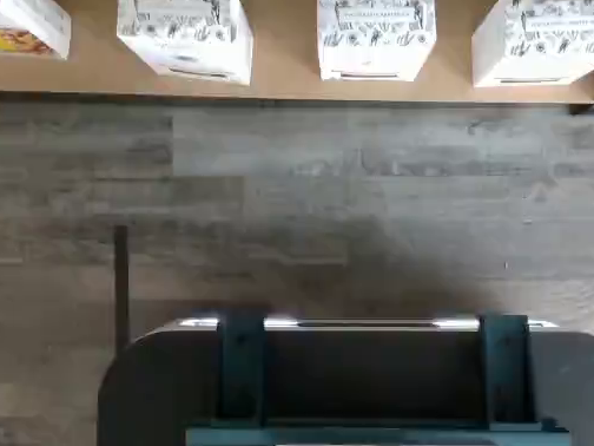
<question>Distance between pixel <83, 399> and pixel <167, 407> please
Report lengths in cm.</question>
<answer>approximately 40.0cm</answer>
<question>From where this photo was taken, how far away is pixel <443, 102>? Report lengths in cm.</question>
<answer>approximately 98.6cm</answer>
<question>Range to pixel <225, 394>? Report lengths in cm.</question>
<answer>approximately 63.8cm</answer>
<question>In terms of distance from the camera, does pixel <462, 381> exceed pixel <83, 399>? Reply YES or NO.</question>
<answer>NO</answer>
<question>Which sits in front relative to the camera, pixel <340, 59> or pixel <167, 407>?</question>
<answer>pixel <167, 407></answer>
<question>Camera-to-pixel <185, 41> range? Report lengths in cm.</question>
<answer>approximately 74.7cm</answer>
